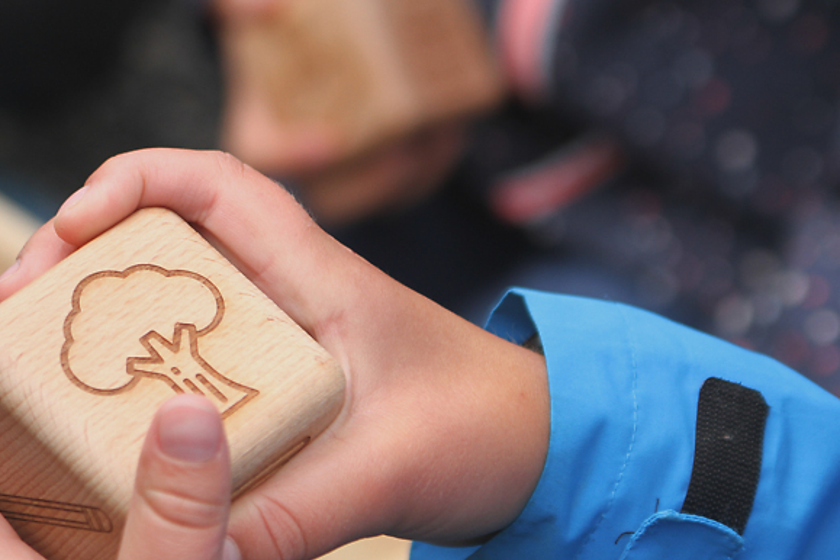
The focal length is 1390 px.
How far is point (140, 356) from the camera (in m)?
0.34
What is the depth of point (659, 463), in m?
0.36
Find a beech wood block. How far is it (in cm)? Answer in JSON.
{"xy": [115, 377], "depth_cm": 33.3}
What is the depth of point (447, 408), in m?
0.35
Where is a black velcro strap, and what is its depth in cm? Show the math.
Position in the image: (727, 453)
Opposite edges: (720, 523), (733, 383)
Apparent size = √((733 − 720)² + (523 − 383)²) = 141 px
Real size ≈ 3.6 cm
Depth = focal length × real size ÷ apparent size = 1390 × 3.6 ÷ 141 = 35.5 cm
